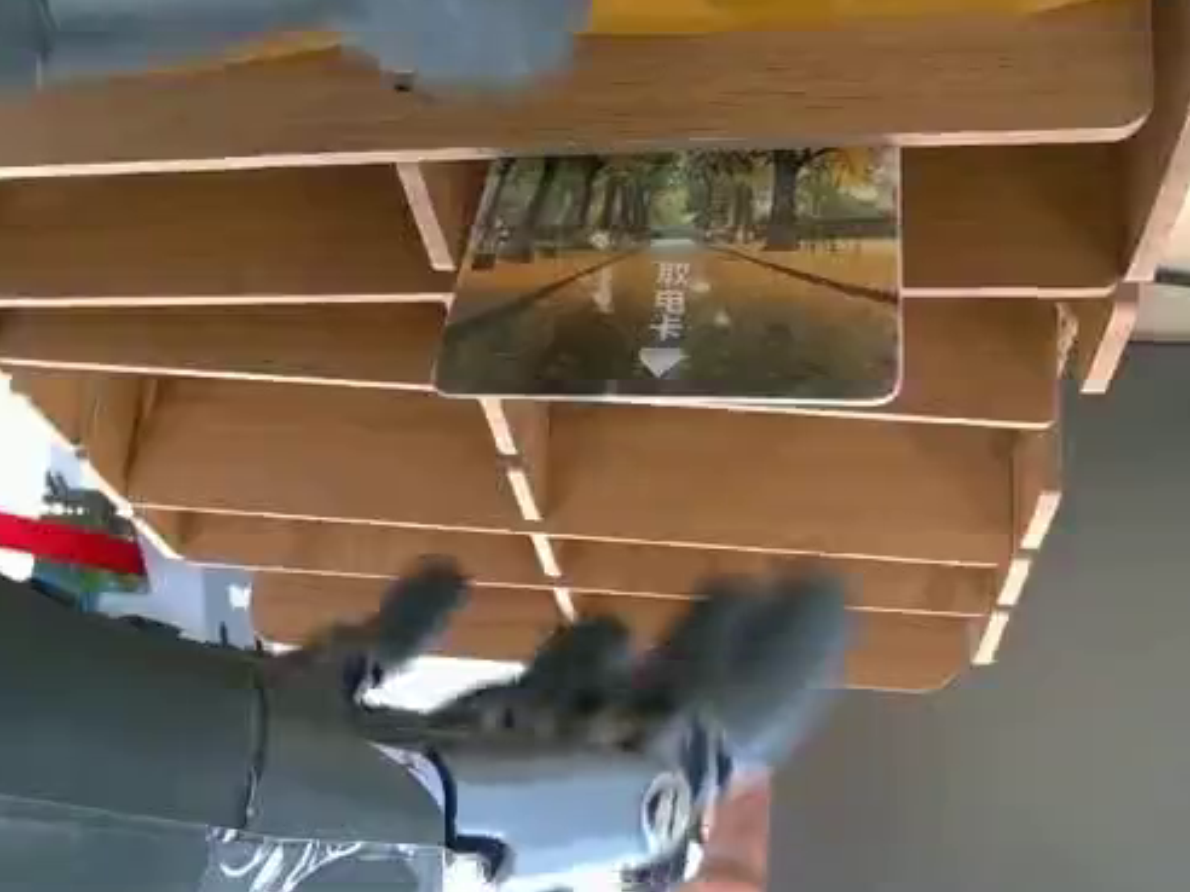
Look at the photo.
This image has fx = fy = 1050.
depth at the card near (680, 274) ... 12.7 cm.
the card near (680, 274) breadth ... 5.4 cm.
